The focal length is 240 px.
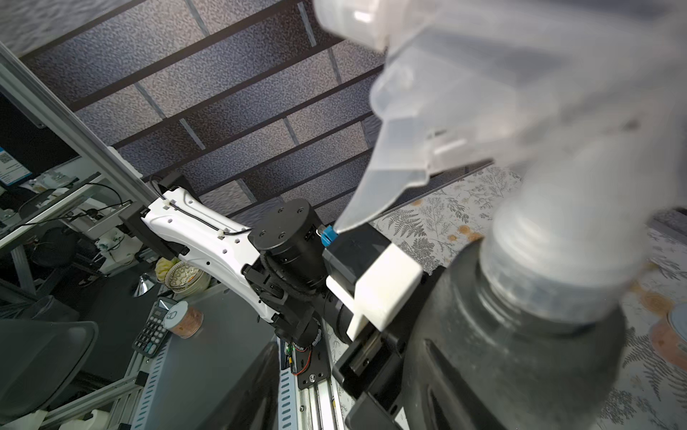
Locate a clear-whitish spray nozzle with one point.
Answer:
(464, 94)

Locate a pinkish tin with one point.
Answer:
(668,335)

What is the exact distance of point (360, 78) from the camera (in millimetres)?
567

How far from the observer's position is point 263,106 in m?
0.551

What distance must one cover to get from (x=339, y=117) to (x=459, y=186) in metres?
0.411

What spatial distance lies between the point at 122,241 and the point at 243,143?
92.9 centimetres

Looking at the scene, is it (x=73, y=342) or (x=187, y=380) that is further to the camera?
(x=73, y=342)

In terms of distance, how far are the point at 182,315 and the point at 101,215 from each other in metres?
0.342

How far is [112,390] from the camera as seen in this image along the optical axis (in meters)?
0.631

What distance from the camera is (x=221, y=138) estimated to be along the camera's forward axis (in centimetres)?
56.8

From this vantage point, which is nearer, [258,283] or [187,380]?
[258,283]

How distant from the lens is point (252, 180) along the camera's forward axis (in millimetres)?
644

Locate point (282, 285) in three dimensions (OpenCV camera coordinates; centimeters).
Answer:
(-5.6, 5.5, 20.8)

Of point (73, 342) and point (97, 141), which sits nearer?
point (97, 141)

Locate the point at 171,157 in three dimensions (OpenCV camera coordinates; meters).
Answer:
(-0.413, -0.131, 0.565)

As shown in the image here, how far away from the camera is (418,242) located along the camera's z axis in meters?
0.647

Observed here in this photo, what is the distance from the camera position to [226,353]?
1.993ft

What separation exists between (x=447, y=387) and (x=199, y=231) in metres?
0.313

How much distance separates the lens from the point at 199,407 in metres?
0.538
